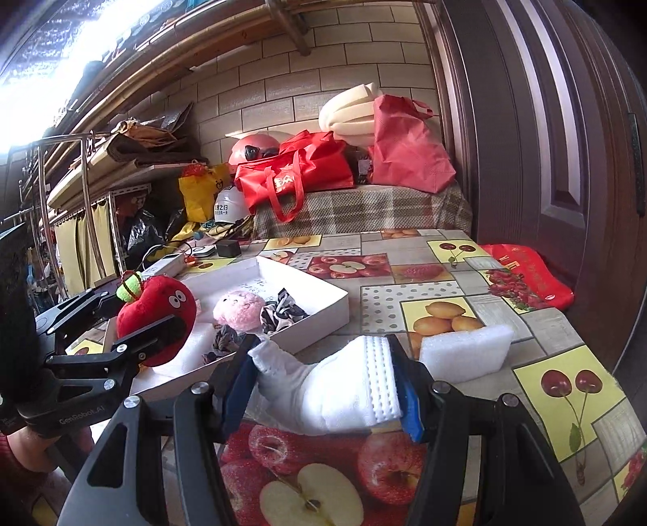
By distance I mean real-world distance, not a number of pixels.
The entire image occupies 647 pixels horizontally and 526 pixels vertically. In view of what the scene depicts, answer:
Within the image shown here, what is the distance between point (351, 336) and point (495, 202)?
27.58 inches

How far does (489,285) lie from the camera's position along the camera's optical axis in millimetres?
335

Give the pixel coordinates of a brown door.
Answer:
(565, 141)

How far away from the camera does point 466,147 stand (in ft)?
2.166

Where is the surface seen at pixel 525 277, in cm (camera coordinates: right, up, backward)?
(55.9, -0.8, -51.0)

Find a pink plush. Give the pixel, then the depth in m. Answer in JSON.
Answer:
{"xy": [239, 310], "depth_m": 0.289}

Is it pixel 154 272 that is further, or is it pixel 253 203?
pixel 253 203

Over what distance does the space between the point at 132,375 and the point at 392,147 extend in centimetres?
80.1

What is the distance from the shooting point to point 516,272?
538 mm

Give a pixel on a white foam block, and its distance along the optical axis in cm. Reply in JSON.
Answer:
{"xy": [464, 347], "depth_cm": 17.4}

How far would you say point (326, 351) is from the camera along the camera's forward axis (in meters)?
0.268

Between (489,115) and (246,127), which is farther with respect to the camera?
(246,127)

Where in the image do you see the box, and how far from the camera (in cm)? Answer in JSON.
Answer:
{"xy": [319, 312], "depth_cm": 27.0}

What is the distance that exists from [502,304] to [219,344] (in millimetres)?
360

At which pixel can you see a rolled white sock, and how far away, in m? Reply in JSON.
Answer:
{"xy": [340, 392], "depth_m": 0.087}

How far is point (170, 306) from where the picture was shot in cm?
14.6

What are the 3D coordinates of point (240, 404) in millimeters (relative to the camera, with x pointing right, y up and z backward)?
(-28, -46, -77)

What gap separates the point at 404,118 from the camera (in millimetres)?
646

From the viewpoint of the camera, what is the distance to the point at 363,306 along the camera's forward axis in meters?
0.347

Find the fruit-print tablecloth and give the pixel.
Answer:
(565, 388)

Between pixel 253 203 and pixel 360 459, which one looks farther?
pixel 253 203

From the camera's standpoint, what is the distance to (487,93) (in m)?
0.499

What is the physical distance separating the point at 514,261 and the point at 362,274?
1.688ft
